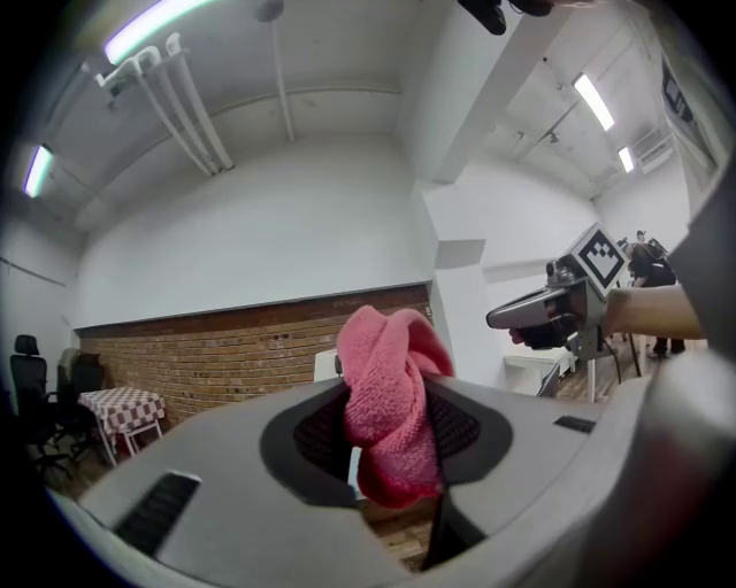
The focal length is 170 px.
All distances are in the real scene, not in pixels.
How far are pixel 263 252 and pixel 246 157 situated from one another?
44.41 inches

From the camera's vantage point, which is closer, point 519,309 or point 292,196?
point 519,309

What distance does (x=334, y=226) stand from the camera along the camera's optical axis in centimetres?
115.0

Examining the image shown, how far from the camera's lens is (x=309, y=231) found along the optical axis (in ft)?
3.663

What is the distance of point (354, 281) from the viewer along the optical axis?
108.9 centimetres

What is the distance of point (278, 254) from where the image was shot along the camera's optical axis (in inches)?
41.33

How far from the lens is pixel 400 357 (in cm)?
8.8

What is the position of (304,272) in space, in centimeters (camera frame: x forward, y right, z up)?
(105.2, -46.3, 10.9)

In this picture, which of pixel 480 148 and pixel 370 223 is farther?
pixel 480 148

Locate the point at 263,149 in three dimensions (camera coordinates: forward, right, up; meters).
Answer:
(1.224, -1.095, 1.361)

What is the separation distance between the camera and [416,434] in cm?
8.0

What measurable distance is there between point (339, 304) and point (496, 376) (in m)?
1.232

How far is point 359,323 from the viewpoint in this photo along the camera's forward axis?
0.102m

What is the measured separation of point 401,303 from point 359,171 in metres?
1.156

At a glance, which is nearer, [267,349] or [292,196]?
[267,349]

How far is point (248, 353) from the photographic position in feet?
3.287

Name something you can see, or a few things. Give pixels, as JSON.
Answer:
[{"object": "pink cloth", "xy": [391, 395]}]

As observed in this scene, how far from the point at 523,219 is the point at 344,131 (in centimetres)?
220.1
